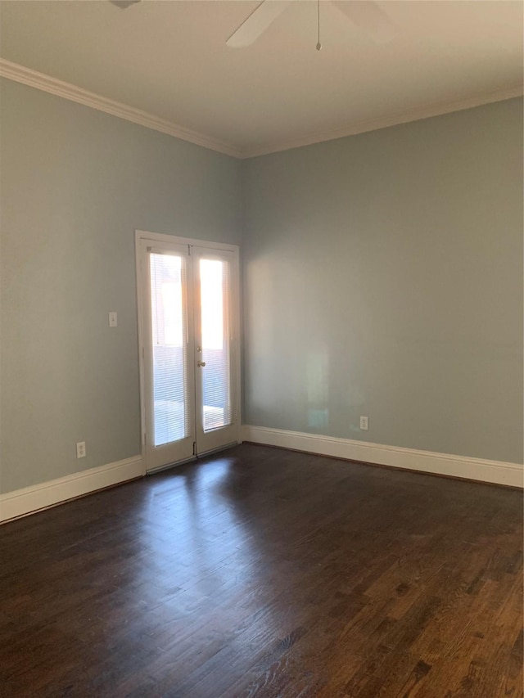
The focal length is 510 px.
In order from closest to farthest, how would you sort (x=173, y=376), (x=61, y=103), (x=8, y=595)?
(x=8, y=595) → (x=61, y=103) → (x=173, y=376)

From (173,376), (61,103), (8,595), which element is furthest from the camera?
(173,376)

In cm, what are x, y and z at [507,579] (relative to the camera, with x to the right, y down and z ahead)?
(126, 118, 259)

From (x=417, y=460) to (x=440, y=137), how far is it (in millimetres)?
2663

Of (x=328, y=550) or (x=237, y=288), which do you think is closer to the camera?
(x=328, y=550)

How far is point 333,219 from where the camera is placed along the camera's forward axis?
184 inches

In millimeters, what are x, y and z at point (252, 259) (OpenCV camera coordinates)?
(-97, -924, 5227)

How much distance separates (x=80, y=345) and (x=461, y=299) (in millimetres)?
2984

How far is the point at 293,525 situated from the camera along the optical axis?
10.7 feet

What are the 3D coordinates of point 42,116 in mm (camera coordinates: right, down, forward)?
(-1523, -1610, 3498)

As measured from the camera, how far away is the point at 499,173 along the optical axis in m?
3.84

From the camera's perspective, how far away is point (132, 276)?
4.13 m

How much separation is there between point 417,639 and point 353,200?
351 cm

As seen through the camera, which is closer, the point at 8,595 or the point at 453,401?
the point at 8,595

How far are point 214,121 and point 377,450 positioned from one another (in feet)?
10.5

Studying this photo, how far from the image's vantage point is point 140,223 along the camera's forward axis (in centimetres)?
418

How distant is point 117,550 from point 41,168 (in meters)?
2.59

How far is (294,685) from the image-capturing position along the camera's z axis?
1890 mm

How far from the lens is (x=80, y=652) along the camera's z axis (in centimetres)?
209

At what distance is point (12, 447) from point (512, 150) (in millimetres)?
4161

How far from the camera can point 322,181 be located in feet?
15.4

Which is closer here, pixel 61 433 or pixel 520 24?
pixel 520 24

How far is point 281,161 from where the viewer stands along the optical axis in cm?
497
